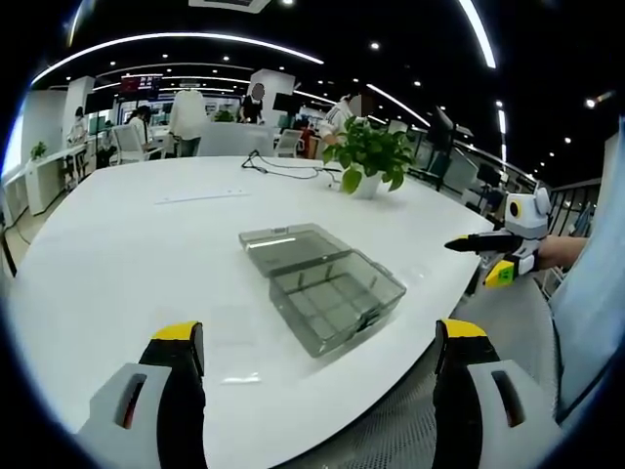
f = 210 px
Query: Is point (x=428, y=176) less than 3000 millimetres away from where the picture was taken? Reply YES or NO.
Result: YES
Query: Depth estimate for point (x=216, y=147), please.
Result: I'd estimate 1026 millimetres.
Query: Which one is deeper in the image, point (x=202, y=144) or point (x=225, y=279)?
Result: The more distant is point (x=202, y=144).
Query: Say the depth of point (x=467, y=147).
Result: Looks like 4211 millimetres.
